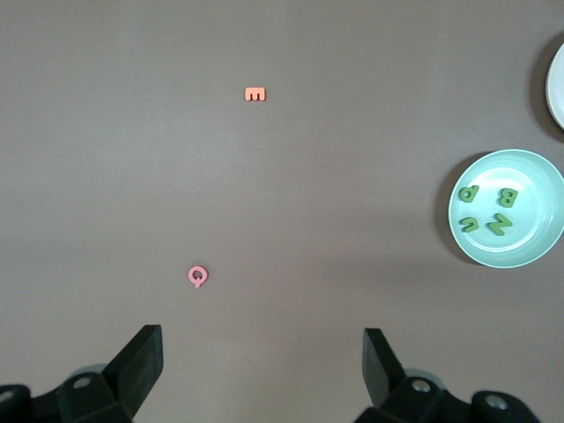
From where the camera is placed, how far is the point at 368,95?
22.42 inches

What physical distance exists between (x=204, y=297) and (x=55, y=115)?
0.41 m

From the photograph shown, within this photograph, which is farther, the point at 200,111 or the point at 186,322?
the point at 186,322

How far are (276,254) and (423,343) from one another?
0.31m

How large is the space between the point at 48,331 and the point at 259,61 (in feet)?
2.03

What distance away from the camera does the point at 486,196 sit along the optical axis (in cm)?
58.0

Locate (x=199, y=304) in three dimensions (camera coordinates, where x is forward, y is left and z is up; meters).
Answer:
(0.616, 0.154, -0.161)

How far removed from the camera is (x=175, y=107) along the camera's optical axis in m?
0.58

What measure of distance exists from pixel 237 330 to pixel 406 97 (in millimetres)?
502

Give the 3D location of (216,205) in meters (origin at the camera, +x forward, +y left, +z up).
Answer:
(0.594, 0.119, 0.017)

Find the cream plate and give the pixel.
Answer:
(558,80)

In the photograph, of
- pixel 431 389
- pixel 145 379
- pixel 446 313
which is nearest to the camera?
pixel 431 389

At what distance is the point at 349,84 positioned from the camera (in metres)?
0.57

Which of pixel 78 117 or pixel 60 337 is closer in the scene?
pixel 78 117

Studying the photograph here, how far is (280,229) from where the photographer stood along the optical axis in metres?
0.60

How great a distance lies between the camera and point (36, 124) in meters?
0.58

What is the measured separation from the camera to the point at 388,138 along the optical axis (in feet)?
1.89

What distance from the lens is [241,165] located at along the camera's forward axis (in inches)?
23.06
